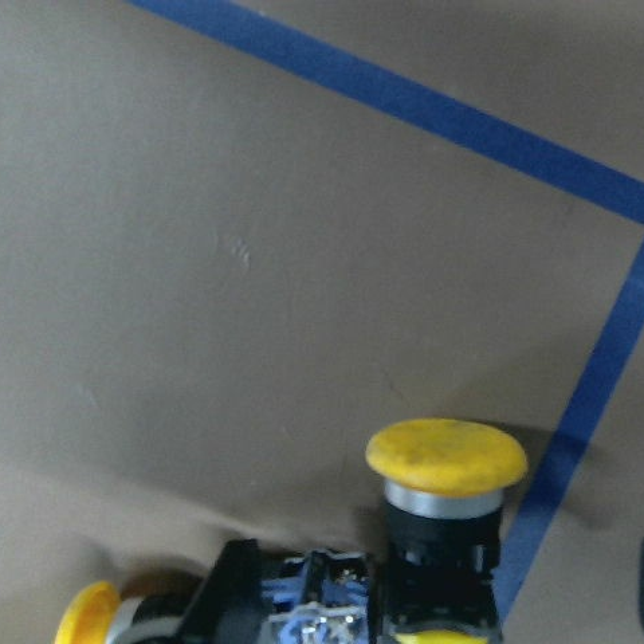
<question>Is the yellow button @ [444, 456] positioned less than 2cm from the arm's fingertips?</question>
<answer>nope</answer>
